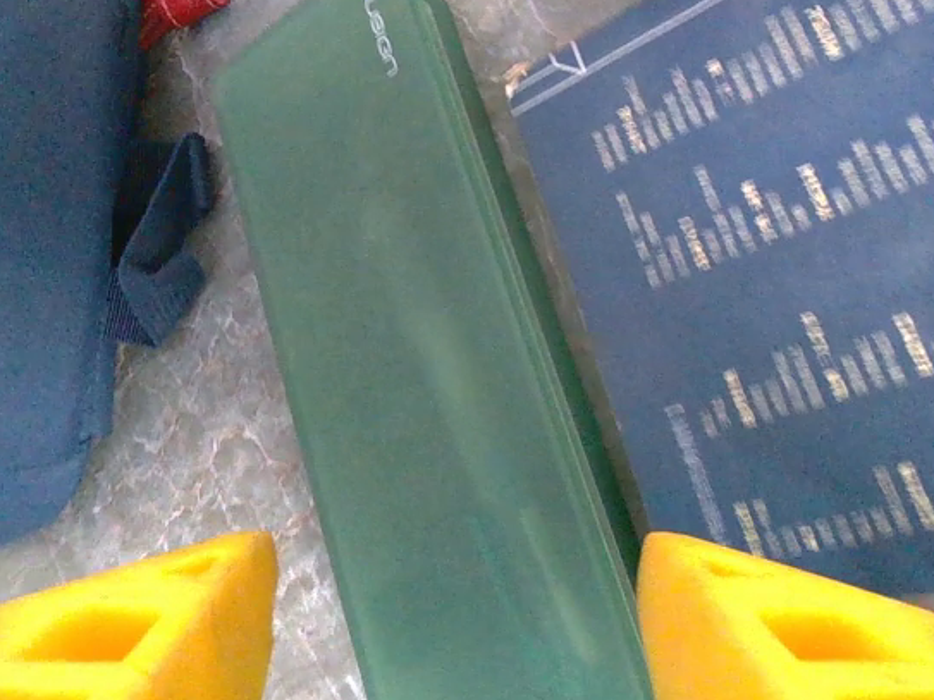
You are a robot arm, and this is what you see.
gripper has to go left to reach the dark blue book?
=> nope
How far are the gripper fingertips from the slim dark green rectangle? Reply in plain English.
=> The gap from the gripper tips to the slim dark green rectangle is around 6.8 cm.
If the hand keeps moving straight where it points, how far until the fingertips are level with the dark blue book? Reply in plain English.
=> The approach-axis offset between the TCP and the dark blue book is 5.5 cm.
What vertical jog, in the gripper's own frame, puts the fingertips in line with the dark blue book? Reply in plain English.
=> The vertical component of the dark blue book's offset from the gripper axis, in the wrist image, is 2.6 cm up.
